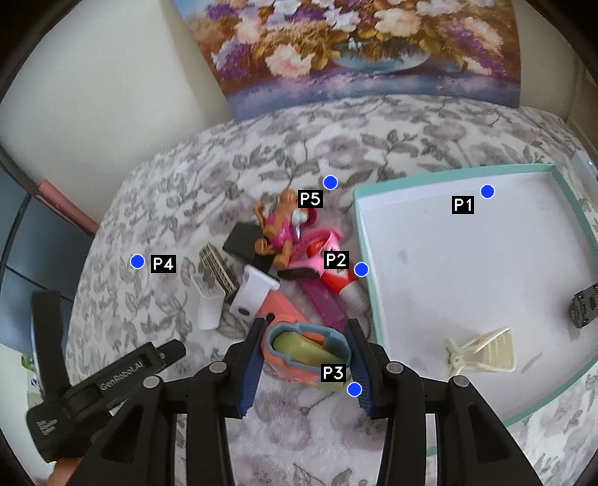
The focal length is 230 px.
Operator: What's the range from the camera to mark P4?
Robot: about 33.7cm
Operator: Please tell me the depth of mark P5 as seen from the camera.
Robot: about 26.0cm
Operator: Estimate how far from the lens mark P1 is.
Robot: about 18.6cm
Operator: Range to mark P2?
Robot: about 20.7cm
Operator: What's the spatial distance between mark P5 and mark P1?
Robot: about 19.1cm
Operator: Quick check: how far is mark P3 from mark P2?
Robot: about 10.8cm
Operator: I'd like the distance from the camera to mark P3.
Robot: about 16.7cm
